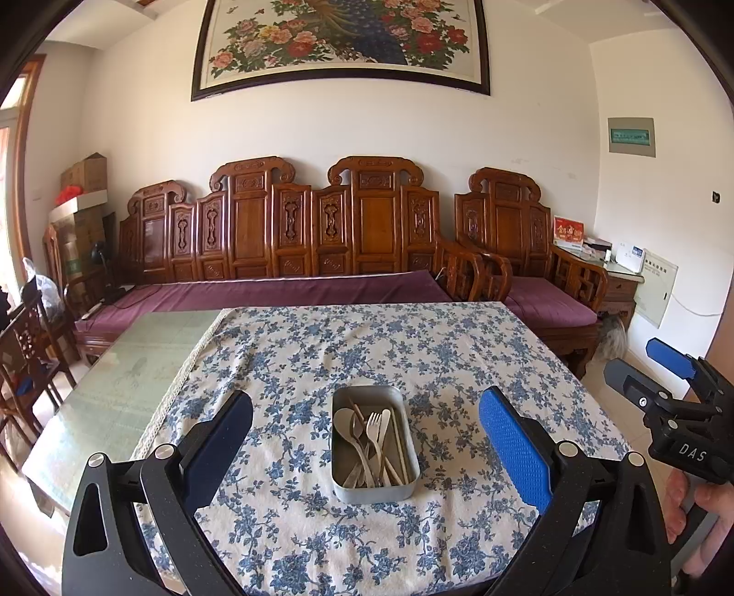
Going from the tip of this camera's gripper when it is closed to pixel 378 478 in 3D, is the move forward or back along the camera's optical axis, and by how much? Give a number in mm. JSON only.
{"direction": "forward", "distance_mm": 235}

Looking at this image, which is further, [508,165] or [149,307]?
[508,165]

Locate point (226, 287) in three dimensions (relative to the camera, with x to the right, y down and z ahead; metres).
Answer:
(-0.740, -0.129, 1.362)

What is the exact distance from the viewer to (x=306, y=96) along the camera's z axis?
1219 mm

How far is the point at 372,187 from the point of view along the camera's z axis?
4.706 feet

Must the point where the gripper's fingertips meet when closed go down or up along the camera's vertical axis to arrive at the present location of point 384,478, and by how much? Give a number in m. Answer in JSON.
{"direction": "down", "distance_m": 0.214}

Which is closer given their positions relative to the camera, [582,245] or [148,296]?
[148,296]

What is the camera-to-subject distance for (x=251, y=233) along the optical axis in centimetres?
144.8

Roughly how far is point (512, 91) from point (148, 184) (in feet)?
8.022

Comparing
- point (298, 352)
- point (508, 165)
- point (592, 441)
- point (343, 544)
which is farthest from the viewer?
point (508, 165)

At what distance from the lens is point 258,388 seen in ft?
1.841

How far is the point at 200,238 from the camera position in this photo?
142.8 centimetres

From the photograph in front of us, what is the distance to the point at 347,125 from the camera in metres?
1.319

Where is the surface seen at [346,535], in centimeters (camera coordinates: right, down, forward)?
(-2.7, 30.1, 29.3)

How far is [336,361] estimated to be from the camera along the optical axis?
0.654 m

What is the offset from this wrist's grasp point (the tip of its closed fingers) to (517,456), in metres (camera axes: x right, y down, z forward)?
(0.053, 0.015, -0.052)

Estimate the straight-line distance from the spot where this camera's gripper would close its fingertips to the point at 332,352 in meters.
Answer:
0.571

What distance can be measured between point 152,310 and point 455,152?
6.102ft

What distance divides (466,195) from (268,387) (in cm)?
146.4

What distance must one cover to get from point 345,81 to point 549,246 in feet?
5.292

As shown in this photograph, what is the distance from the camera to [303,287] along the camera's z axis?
4.475ft

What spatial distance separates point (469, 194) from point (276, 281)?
47.06 inches

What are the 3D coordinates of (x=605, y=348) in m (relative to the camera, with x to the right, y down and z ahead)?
(1.586, 0.243, 1.362)

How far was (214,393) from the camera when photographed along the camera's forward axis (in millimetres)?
535

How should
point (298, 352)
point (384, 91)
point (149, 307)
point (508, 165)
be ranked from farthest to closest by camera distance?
point (508, 165) → point (384, 91) → point (149, 307) → point (298, 352)

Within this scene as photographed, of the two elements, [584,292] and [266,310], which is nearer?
[266,310]

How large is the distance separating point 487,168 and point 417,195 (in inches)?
19.47
